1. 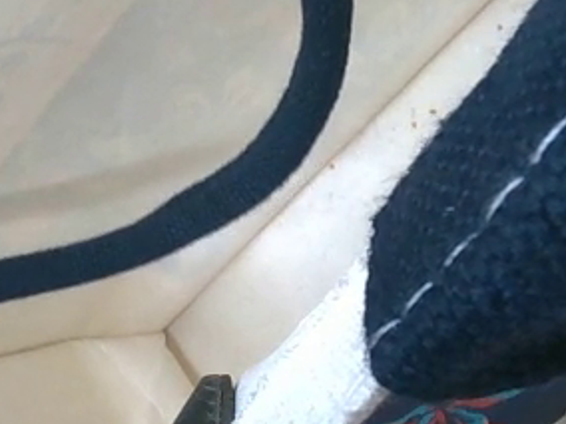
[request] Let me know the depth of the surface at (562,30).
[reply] About 2.5 inches.
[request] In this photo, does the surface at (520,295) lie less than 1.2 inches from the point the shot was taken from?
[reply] no
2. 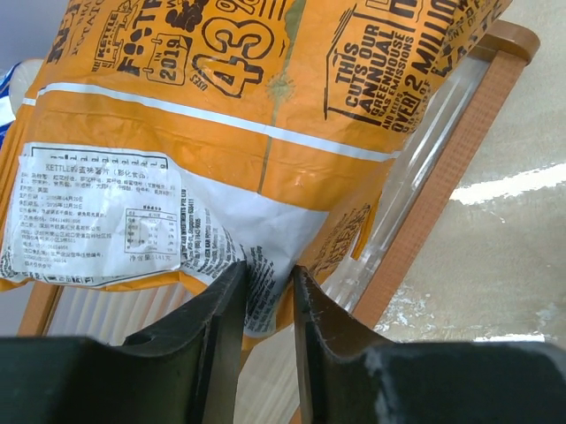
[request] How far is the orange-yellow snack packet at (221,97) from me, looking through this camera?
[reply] Depth: 4.8 inches.
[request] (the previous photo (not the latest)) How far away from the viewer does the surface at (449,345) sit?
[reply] About 2.6 inches.
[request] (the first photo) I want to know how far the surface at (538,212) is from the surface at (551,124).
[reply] Around 0.3 inches.
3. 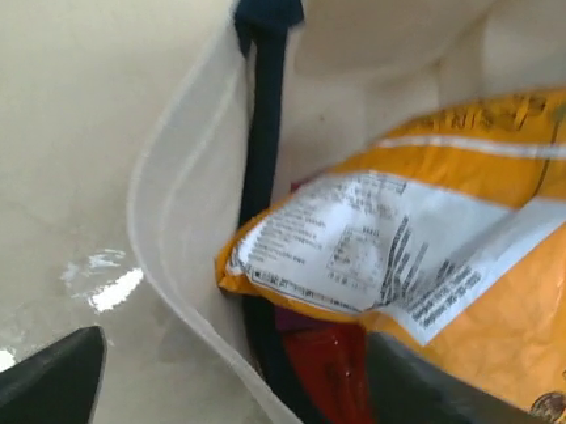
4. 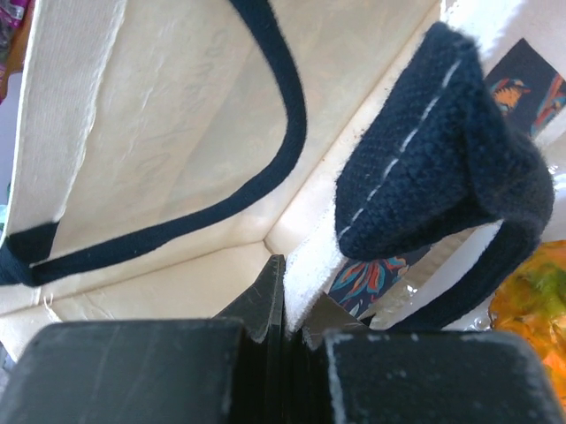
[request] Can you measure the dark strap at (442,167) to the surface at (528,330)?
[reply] Approximately 7.3 inches.
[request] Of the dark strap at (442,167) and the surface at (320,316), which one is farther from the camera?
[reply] Probably the surface at (320,316).
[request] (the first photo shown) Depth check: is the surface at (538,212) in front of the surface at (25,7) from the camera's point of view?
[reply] yes
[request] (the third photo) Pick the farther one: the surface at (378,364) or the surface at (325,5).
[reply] The surface at (325,5) is more distant.
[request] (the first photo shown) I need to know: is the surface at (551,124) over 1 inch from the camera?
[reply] yes
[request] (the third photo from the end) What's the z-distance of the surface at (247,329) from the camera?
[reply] Maybe 5.6 inches.
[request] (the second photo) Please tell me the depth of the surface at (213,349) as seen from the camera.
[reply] The camera is 3.1 inches from the surface at (213,349).
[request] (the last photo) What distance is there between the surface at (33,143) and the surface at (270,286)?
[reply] Approximately 4.9 inches.
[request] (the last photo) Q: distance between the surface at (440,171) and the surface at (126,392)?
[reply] Roughly 2.2 inches in a straight line.
